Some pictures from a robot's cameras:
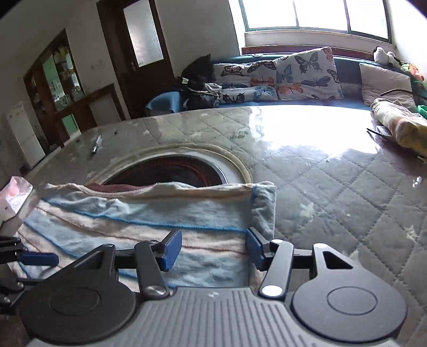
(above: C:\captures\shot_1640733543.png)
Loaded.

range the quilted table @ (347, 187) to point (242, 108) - 33.4 cm.
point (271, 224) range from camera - 16.4 cm.
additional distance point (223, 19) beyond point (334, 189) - 125.7 cm.
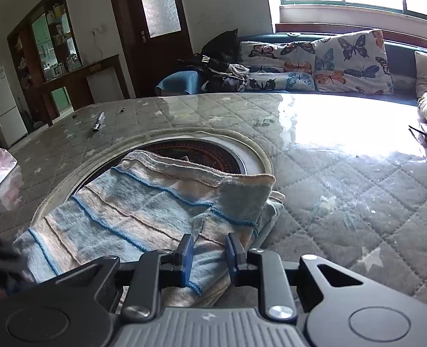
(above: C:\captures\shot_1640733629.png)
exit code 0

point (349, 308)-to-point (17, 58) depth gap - 322.8 cm.
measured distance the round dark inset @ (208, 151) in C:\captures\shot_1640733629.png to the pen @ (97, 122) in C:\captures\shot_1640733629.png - 33.9 cm.
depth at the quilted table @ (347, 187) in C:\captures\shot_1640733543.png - 19.6 cm.
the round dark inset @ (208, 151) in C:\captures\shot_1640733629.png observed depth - 34.1 cm.
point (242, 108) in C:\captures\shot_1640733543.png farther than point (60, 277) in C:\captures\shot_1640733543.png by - 40.8 cm.
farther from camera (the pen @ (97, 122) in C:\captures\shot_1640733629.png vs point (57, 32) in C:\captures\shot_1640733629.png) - Point (57, 32) in C:\captures\shot_1640733629.png.
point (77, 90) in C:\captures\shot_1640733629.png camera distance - 288.8 cm.
